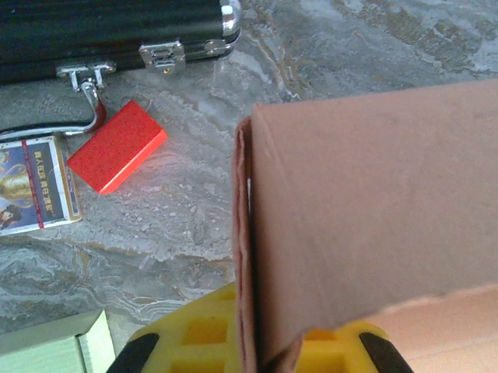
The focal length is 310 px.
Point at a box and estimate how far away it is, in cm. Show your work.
Pixel: (39, 198)
Opposite edges: (26, 140), (41, 228)
Size in the image = √((41 − 26)² + (228 − 140)²) = 89 px
Real size ≈ 5.9 cm
Depth = focal length × real size / size in the image = 310 × 5.9 / 89 = 20.6 cm
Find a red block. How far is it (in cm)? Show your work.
Pixel: (132, 135)
Opposite edges: (85, 180), (149, 116)
Size in the image = √((149 − 85)² + (180 − 116)²) = 91 px
Real size ≈ 5.9 cm
Depth = focal length × real size / size in the image = 310 × 5.9 / 91 = 20.1 cm
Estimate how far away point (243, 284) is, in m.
0.06
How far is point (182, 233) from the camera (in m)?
0.24
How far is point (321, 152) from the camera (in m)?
0.07
